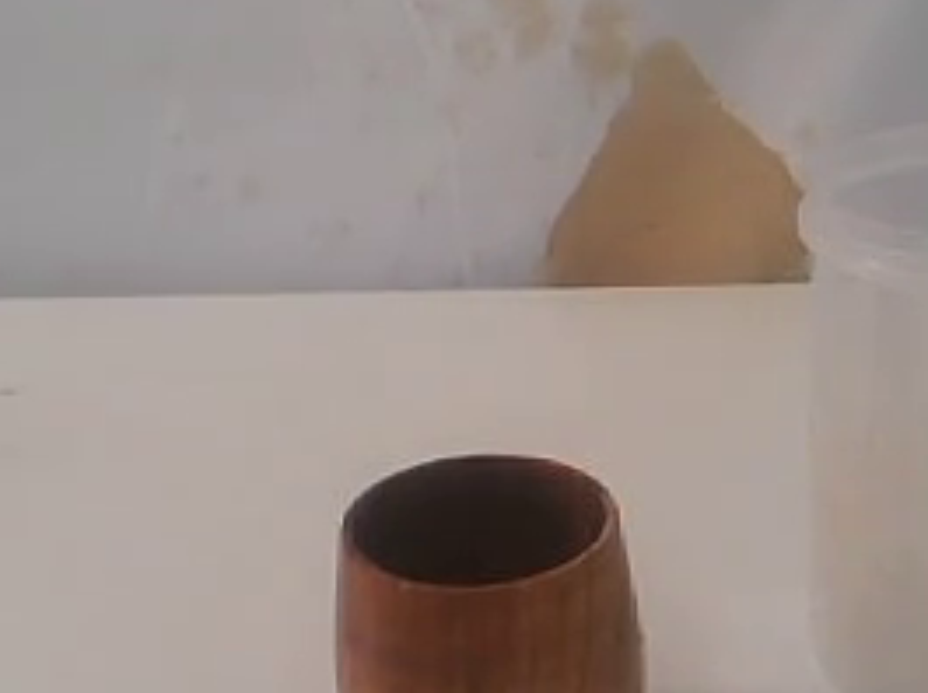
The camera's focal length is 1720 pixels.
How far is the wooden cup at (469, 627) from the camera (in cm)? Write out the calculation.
Actual span ≈ 6.9 cm
Edges: (337, 652), (633, 597)
Span in pixels = √((633 − 337)² + (652 − 597)²) = 301 px
Depth = focal length × actual span ÷ span in pixels = 1720 × 6.9 ÷ 301 = 39.4 cm
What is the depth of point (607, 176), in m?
0.760
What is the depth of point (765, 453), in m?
0.594
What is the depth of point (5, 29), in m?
0.745
